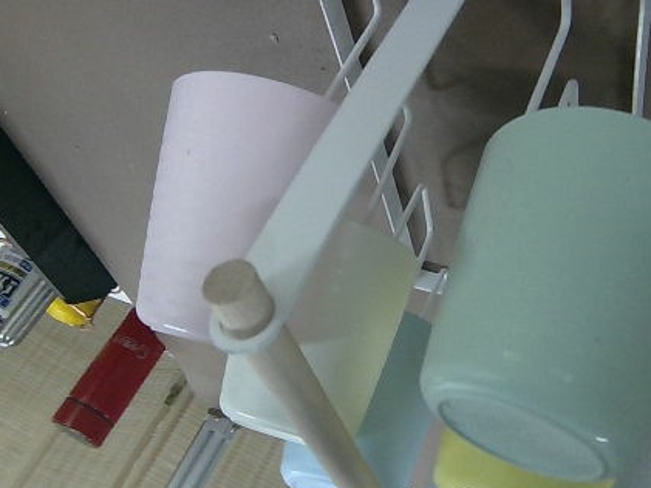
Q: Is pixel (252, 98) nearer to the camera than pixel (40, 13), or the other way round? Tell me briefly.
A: Pixel (252, 98) is closer to the camera.
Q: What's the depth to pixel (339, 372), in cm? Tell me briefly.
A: Close to 27.3 cm.
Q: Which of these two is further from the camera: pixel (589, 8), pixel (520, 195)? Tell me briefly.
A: Pixel (589, 8) is the farther one.
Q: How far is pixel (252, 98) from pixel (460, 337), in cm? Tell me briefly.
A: That's roughly 9.9 cm.
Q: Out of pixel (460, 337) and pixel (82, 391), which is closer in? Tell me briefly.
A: Pixel (460, 337) is closest.
